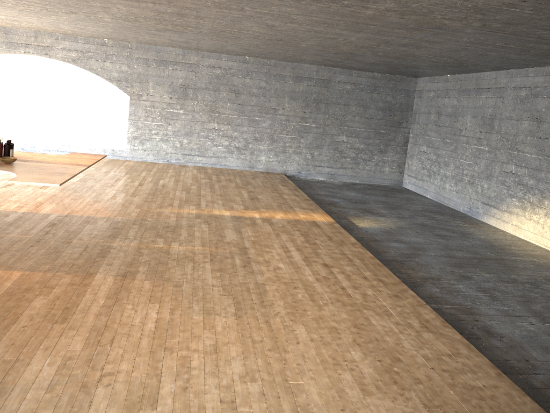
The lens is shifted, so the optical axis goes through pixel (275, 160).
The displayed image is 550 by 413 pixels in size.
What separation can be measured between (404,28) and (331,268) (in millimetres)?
2748

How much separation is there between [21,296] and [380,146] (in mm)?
9087

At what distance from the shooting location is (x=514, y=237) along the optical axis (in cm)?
724

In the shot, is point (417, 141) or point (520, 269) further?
point (417, 141)

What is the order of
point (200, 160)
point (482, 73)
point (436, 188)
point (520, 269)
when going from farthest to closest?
point (200, 160) → point (436, 188) → point (482, 73) → point (520, 269)

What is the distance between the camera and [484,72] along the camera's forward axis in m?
8.54

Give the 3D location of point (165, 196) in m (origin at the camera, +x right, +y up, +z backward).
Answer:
(-1.65, -0.54, -7.13)

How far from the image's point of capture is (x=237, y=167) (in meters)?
10.8

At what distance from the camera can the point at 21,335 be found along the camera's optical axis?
2826 millimetres

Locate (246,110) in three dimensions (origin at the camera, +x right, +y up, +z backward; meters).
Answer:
(-0.63, 1.12, -10.64)

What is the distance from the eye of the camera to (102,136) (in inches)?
415

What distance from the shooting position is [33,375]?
2.46 meters

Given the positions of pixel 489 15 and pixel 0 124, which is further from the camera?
pixel 0 124

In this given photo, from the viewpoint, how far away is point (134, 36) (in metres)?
8.84

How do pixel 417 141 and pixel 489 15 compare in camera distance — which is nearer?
pixel 489 15

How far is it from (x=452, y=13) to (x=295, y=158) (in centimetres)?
688

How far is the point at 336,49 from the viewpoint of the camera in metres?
7.60

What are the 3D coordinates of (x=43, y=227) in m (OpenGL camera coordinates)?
(-2.42, -0.70, -4.97)

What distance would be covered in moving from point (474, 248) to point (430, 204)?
304cm

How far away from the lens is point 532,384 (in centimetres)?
305

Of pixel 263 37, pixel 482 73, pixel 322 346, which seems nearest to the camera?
pixel 322 346

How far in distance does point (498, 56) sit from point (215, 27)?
12.9 ft

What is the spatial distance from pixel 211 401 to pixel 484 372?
1.74 metres
